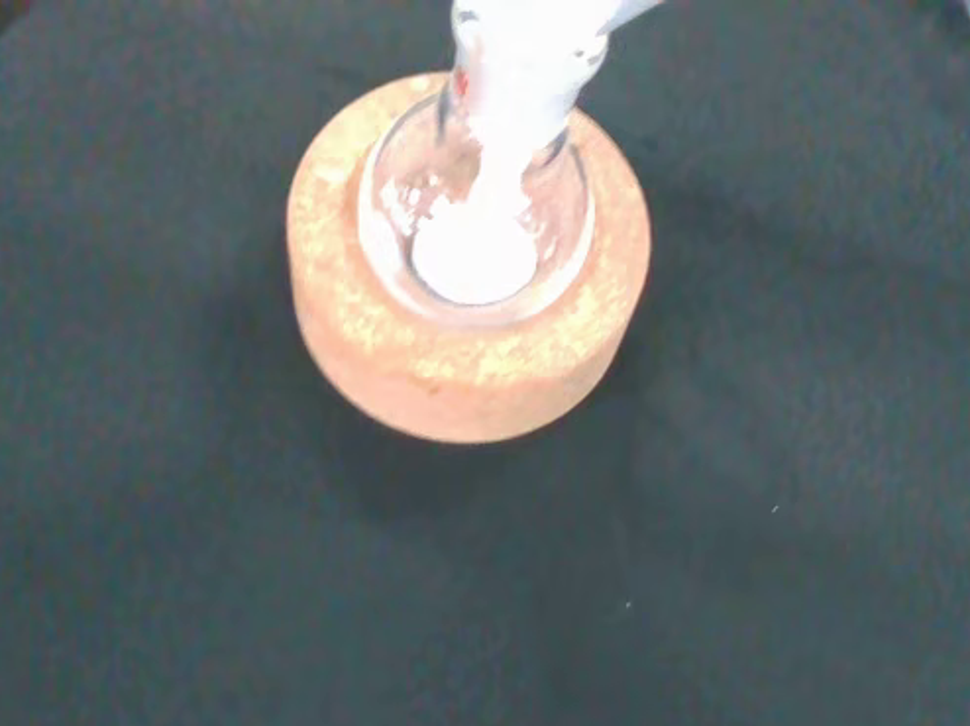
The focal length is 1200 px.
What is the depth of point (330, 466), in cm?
26.4
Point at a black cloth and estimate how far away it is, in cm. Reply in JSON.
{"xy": [774, 648], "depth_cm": 26.4}
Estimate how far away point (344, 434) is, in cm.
26.7
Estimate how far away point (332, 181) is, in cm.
25.2
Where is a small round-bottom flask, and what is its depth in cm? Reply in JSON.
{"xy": [474, 195], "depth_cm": 23.5}
